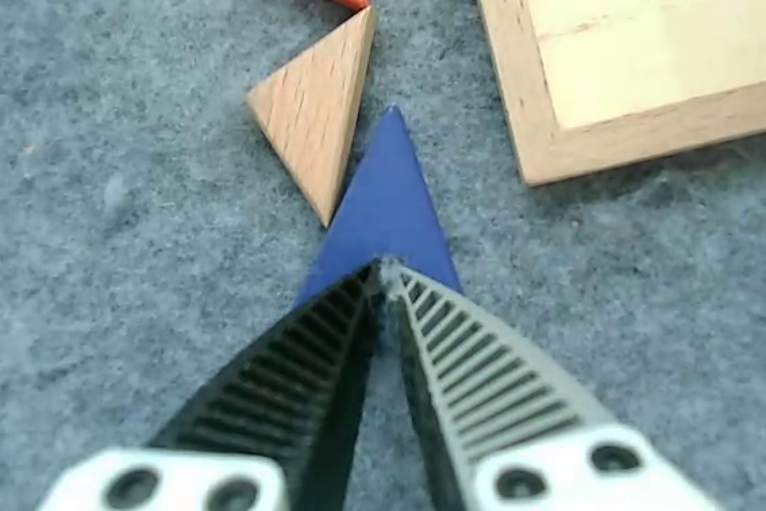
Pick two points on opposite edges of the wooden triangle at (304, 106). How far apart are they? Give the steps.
Real size: about 2.5 cm
Endpoints: (246, 94), (357, 118)
Size in pixels = sqrt((357 - 246)^2 + (118 - 94)^2) = 114 px
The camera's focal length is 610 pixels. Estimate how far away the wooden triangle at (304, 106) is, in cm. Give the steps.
Distance = focal length * real size / size in pixels = 610 * 2.5 / 114 = 13.4 cm
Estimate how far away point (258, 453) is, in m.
0.080
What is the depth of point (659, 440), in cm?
12.6
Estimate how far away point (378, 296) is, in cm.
11.9
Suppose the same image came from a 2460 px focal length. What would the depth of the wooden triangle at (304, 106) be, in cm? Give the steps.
Distance = focal length * real size / size in pixels = 2460 * 2.5 / 114 = 53.9 cm
